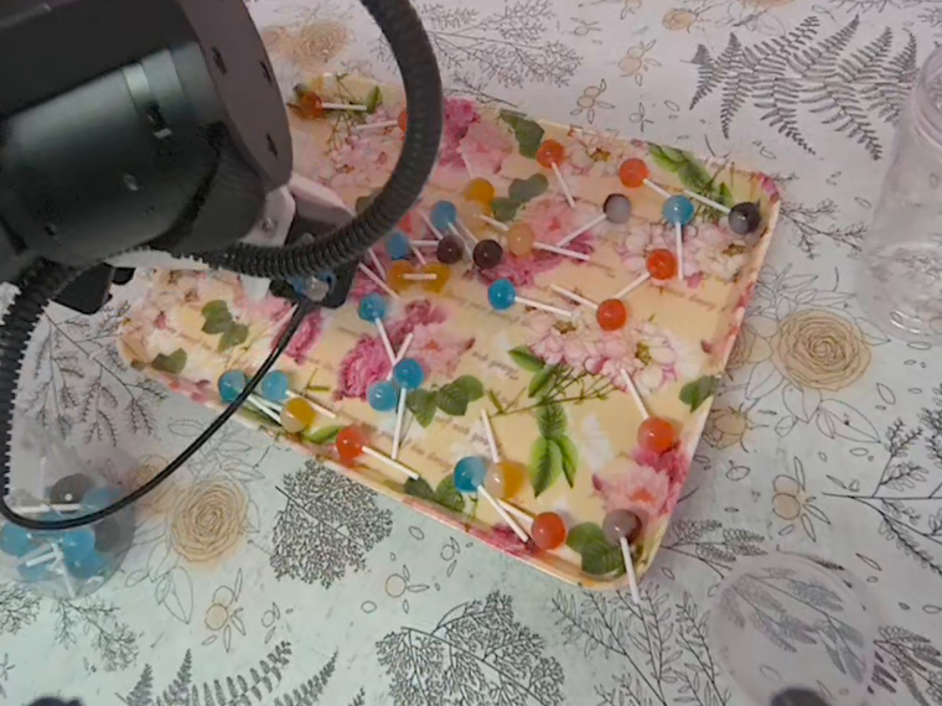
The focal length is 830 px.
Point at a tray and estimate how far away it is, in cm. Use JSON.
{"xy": [704, 343], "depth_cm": 38.2}
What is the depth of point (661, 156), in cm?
43.7
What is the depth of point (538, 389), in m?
0.388
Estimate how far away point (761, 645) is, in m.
0.313
